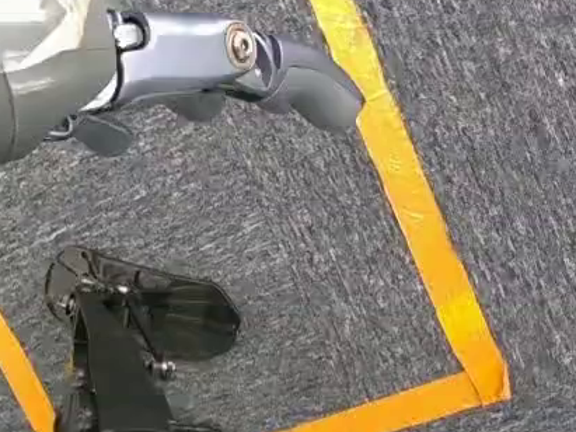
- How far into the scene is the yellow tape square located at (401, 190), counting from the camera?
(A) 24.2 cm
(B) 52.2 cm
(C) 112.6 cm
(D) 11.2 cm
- A
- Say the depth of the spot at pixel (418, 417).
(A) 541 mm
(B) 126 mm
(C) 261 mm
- C
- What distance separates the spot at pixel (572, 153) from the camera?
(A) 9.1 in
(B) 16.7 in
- A
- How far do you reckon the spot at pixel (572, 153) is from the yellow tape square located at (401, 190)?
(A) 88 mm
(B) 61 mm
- B
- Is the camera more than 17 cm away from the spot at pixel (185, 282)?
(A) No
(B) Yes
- B
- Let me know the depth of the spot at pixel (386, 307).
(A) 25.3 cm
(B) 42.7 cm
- A
